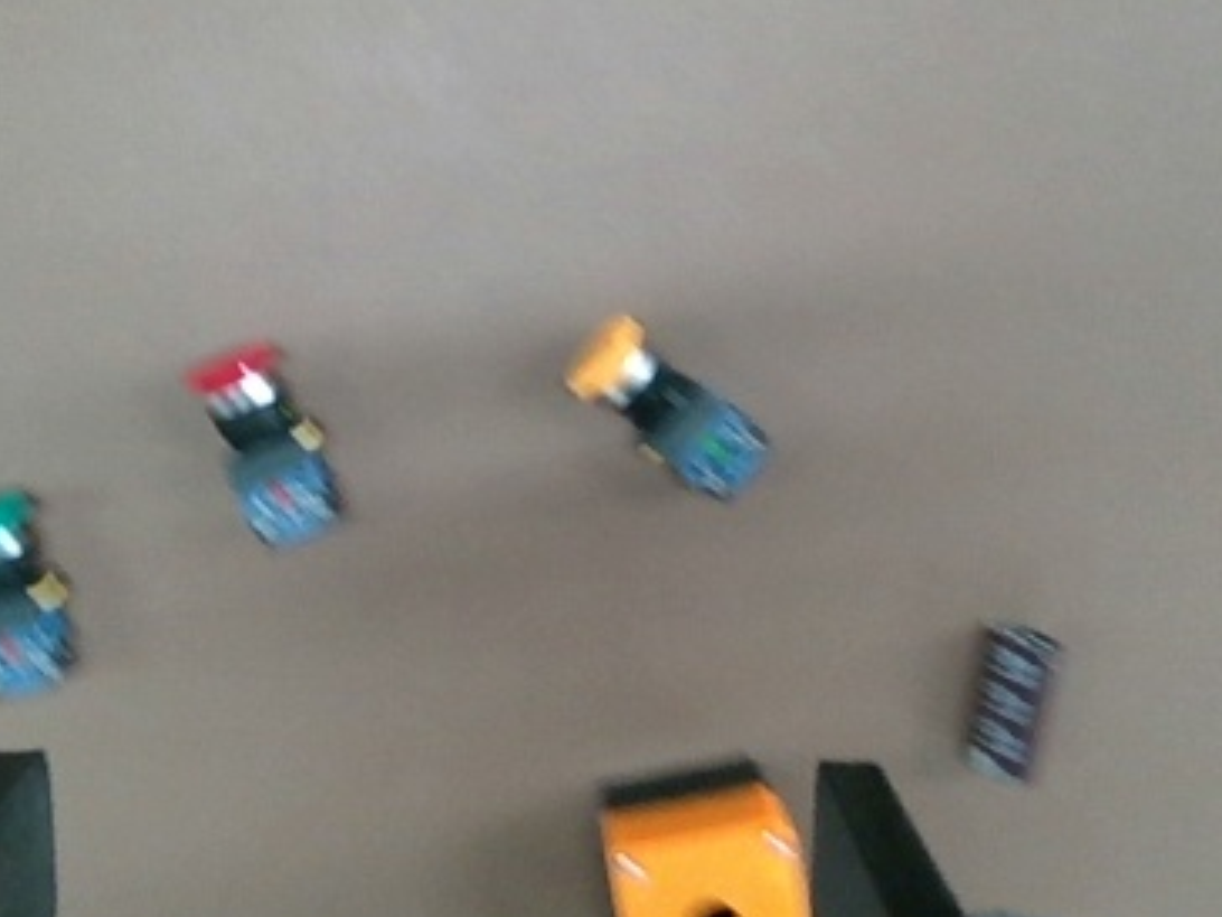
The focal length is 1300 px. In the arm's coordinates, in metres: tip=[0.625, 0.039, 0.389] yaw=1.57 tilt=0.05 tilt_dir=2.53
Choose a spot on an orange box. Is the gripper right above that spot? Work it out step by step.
Orange box: at (706, 871)
Going straight down, the gripper lands at: (473, 391)
Offset right in the image: about 0.091 m
Offset up in the image: about -0.188 m
Image right, in the arm's axes = (cos(yaw), sin(yaw)) = (cos(1.57), sin(1.57)) = (0.001, 1.000)
Image up, in the arm's axes = (-sin(yaw), cos(yaw)) = (-1.000, 0.001)
Move = offset right * image right + offset up * image up = 0.091 * (0.001, 1.000) + (-0.188) * (-1.000, 0.001) = (0.188, 0.091) m
New position = tip + move = (0.625, 0.039) + (0.188, 0.091) = (0.813, 0.130) m
Length of the move = sqrt(0.188^2 + 0.091^2) = 0.209 m
Lined up (within 0.02 m)? 0.209 >= 0.02, so no
